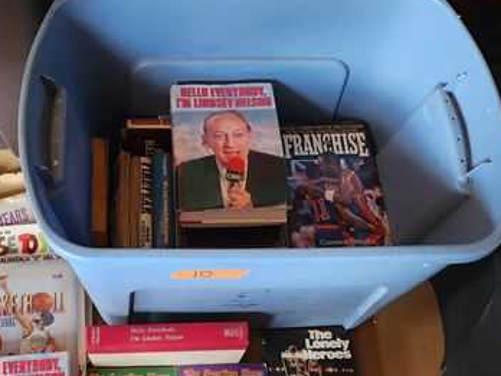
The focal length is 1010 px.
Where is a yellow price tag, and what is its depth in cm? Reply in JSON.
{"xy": [209, 274], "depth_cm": 116.5}
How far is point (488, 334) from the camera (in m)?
1.33
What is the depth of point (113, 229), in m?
1.33
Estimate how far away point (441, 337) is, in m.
1.48
